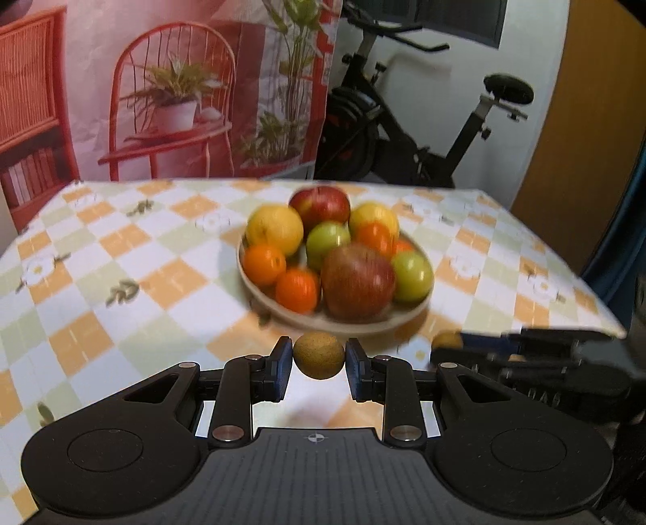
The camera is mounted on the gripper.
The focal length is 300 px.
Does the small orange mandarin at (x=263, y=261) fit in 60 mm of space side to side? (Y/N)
Y
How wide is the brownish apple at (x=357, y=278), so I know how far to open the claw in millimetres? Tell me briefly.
The brownish apple at (x=357, y=278) is approximately 59 mm in width.
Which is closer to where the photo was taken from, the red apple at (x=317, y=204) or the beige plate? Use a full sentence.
Looking at the red apple at (x=317, y=204) and the beige plate, the camera sits closer to the beige plate.
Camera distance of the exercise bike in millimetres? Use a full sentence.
From where the picture was taken, the exercise bike is about 1310 mm away.
